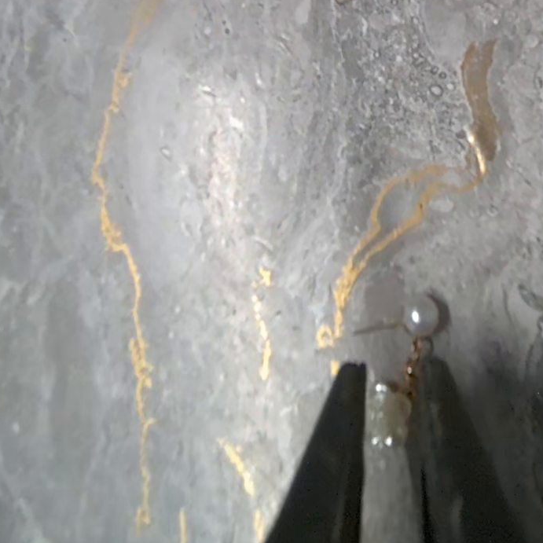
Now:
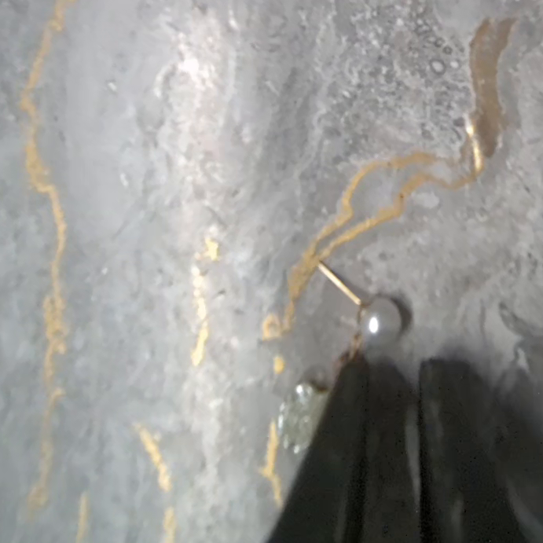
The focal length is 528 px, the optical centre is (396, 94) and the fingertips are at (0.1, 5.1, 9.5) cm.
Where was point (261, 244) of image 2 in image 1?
[307, 265]
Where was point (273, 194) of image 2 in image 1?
[311, 221]
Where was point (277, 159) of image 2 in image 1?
[311, 190]
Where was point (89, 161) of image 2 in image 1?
[154, 218]
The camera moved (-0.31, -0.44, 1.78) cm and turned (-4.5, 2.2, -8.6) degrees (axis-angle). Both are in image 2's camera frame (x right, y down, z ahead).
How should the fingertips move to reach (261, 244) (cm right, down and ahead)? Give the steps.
Same point in image 1: (307, 265)
Lens distortion: small
With the camera's turn undone = (307, 265) rotated by (4.5, -2.2, 8.6) degrees = (267, 205)
Disparity in y = 205 − 244 = -39 px
Pixels from centre = 205 − 94 = 111 px
Depth = (focal length × move down − pixels from centre × move ahead) ÷ disparity = (528 × (-0.44) − 111 × 1.78) ÷ (-39) = (-232.32 − 197.58) ÷ (-39) = -429.9 ÷ (-39) = 11.0 cm
Right of the camera ≈ -2.8 cm
Down from the camera ≈ 2.9 cm
From the fingertips = (right, down, depth) − fingertips = (-2.8, 2.9, 11.0) − (0.1, 5.1, 9.5) = (-2.9, -2.2, 1.5) cm
Between the fingers? no
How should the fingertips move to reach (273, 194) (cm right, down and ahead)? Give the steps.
Same point in image 1: (311, 221)
Lens distortion: small, but non-square pixels can throw off triangulation
Depth by eye ≈ 10.6 cm
Right of the camera = (x − centre x) × depth ÷ focal length = (273 − 396) × 10.6 ÷ 528 = -2.5 cm
Down from the camera = (y − centre y) × depth ÷ focal length = (194 − 94) × 10.6 ÷ 528 = 2.0 cm
From the fingertips = (right, down, depth) − fingertips = (-2.5, 2.0, 10.6) − (0.1, 5.1, 9.5) = (-2.6, -3.1, 1.1) cm
Between the fingers? no
